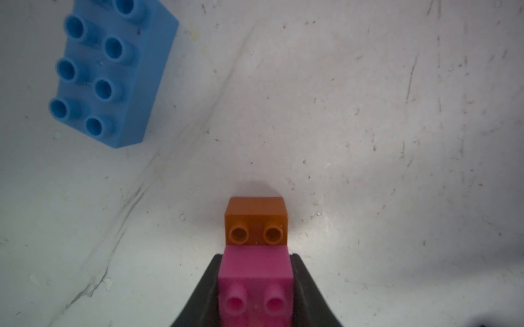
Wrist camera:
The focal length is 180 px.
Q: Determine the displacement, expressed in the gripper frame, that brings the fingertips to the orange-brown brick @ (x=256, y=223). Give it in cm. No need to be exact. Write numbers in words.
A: left: zero centimetres, up: two centimetres, forward: one centimetre
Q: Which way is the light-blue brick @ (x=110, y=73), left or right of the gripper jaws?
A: left
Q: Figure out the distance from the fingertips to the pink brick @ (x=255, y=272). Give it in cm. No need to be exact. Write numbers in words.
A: two centimetres
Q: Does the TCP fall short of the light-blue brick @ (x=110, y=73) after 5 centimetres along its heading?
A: no
